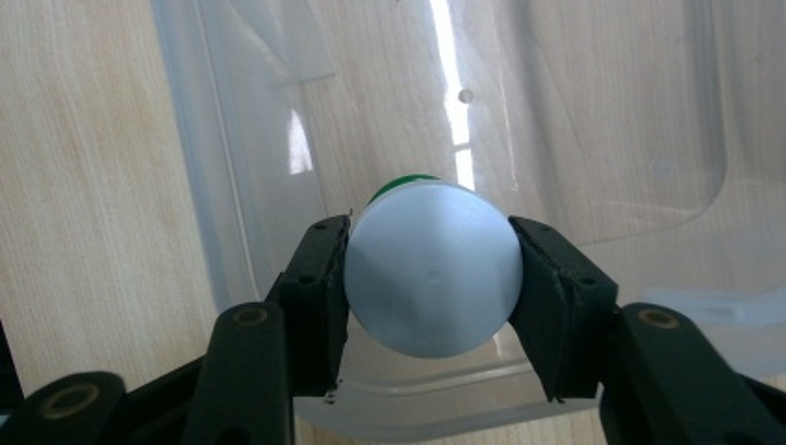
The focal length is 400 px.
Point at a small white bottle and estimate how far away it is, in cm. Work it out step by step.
Pixel: (431, 279)
Edges: (433, 180), (433, 358)
Size in the image = 358 - 180 = 178 px
Real size: about 4.0 cm
Depth = focal length * real size / size in the image = 400 * 4.0 / 178 = 9.0 cm
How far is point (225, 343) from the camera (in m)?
0.06
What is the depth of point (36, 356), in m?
0.18
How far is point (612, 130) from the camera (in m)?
0.17
